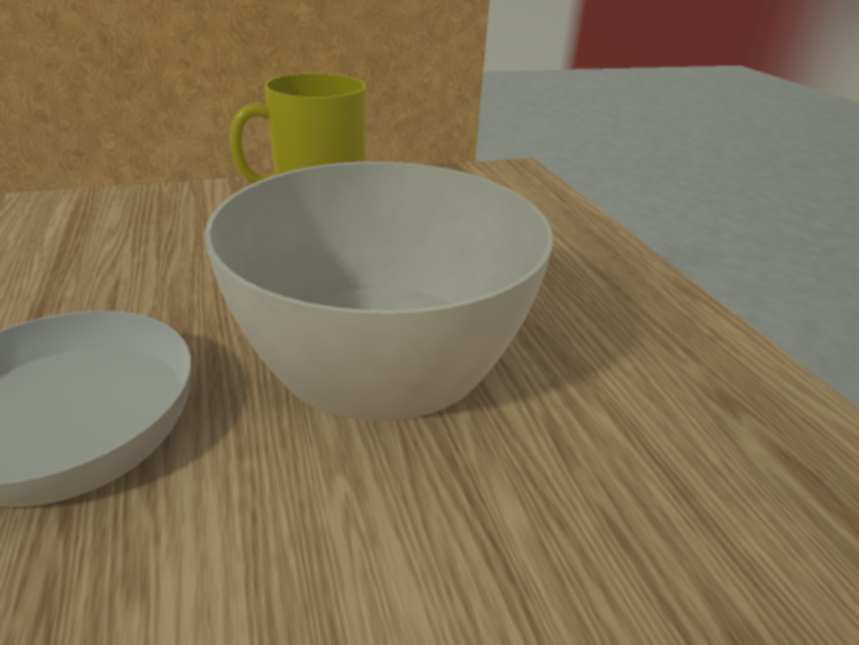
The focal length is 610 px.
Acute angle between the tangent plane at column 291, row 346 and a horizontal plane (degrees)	77 degrees
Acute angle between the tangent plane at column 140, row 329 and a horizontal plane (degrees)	75 degrees
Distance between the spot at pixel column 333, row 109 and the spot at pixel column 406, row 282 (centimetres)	16.3 centimetres
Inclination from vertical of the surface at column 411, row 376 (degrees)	17 degrees
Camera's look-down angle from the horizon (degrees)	34 degrees
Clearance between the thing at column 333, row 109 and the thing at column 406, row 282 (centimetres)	10.3 centimetres
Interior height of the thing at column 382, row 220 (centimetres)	8.3 centimetres
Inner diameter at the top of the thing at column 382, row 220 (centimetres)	18.1 centimetres
